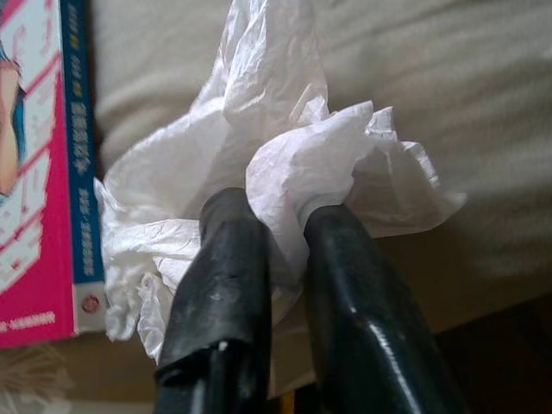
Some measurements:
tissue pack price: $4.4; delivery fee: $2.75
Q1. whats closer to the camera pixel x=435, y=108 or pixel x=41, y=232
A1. Pixel x=435, y=108.

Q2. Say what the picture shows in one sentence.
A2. A gripper with two black fingers is at a crumpled white sheet on a beige cloth surface, next to a colourful book.

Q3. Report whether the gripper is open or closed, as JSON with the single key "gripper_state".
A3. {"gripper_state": "open"}

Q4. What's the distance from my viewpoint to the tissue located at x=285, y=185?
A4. 80 millimeters.

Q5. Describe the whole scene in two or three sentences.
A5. Two dark, shiny gripper fingers reach in from the bottom of the view towards a crumpled, thin white sheet lying on beige fabric. To the left is part of a book with a pink and white cover and a blue spine printed with characters. The lower right corner is in dark shadow.

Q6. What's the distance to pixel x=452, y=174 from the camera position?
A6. 100 millimeters.

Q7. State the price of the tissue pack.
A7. $4.4

